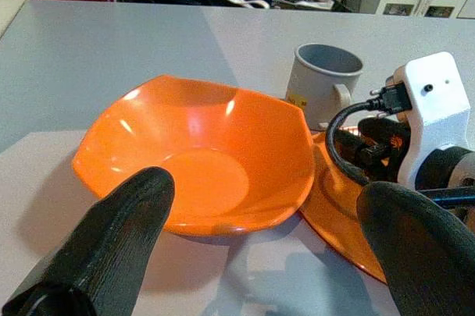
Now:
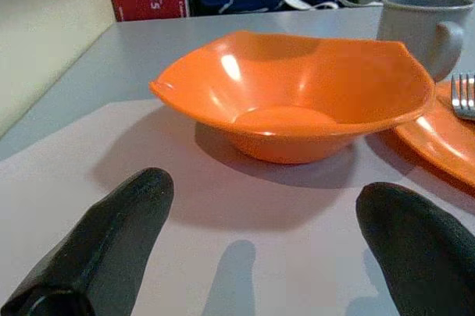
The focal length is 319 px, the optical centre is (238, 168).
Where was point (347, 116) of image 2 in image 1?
[254, 167]
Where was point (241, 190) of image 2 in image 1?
[157, 251]
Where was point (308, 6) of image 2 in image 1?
[241, 0]
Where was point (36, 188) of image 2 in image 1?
out of view
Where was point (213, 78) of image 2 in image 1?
[136, 127]
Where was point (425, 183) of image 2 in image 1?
[302, 240]
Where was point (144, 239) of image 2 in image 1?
on the gripper
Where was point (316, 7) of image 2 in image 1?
[248, 3]
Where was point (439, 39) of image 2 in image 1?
[335, 97]
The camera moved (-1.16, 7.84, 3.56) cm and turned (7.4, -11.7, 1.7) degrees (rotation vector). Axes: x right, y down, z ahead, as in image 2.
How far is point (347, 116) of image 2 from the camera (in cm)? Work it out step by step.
Match in image 1: (254, 167)
Lens distortion: small
Without the rotation = (254, 167) rotated by (-7.4, 11.7, -1.7) degrees = (322, 208)
Parallax in y = 208 - 116 = 92 px
Pixels from centre = 208 - 168 = 40 px
Depth = (focal length * move down - pixels from centre * move ahead) / parallax = (319 * 7.84 - 40 * 3.56) / 92 = (2500.96 - 142.4) / 92 = 2358.56 / 92 = 25.6 cm
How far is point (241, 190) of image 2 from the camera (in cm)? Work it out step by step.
Match in image 1: (157, 251)
Lens distortion: small
Without the rotation = (157, 251) rotated by (-7.4, 11.7, -1.7) degrees = (225, 295)
Parallax in y = 295 - 190 = 105 px
Pixels from centre = 295 - 168 = 127 px
Depth = (focal length * move down - pixels from centre * move ahead) / parallax = (319 * 7.84 - 127 * 3.56) / 105 = (2500.96 - 452.12) / 105 = 2048.84 / 105 = 19.5 cm
